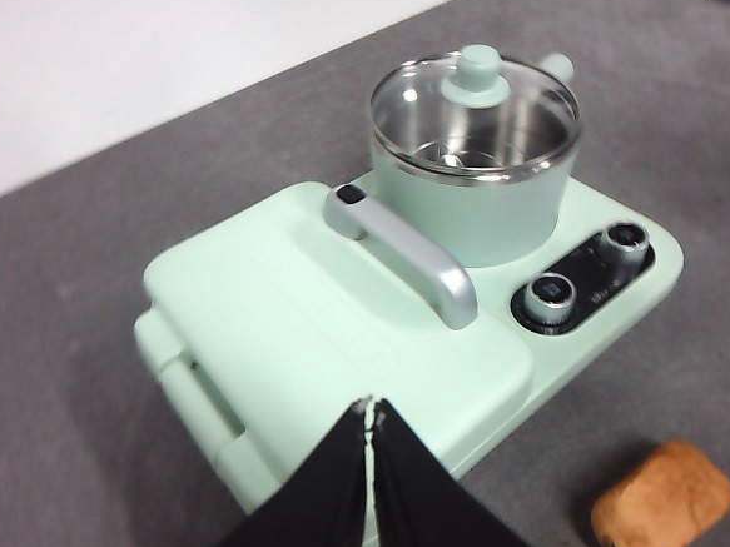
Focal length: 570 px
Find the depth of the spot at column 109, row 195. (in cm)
Roughly 63 cm from the viewpoint.
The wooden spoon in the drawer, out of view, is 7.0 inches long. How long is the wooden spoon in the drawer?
The wooden spoon is 7.0 inches long.
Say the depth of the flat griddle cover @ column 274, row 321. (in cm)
Maybe 38 cm.
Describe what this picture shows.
A mint green cooking appliance with a closed lid, a glass-lidded pot and two dials sits on a dark grey surface, with a brownish-orange object nearby and black gripper fingers in front.
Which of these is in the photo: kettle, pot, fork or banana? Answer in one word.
Pot
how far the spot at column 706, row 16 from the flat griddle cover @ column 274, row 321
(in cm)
Somewhere around 81 cm.
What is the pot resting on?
The pot is resting on the mint green appliance, next to its two control dials.
